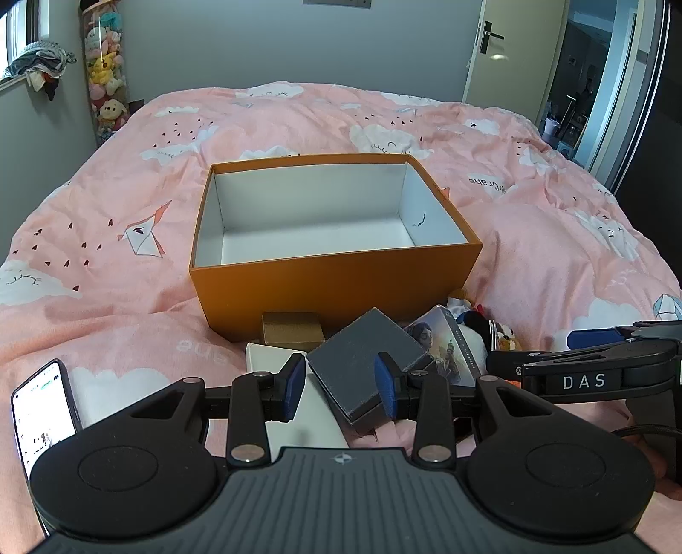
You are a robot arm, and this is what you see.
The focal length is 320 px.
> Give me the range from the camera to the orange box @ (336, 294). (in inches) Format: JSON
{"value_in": 12.8}
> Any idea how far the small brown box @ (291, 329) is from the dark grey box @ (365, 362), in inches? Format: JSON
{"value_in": 4.2}
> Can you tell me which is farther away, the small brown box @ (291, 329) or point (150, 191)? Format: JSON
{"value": "point (150, 191)"}
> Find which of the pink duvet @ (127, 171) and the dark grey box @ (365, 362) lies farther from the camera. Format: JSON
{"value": "pink duvet"}
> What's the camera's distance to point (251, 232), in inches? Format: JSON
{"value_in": 18.9}
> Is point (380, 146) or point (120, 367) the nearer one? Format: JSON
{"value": "point (120, 367)"}
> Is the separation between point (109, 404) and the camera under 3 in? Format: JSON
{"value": false}
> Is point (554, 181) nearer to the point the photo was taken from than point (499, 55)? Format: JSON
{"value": true}
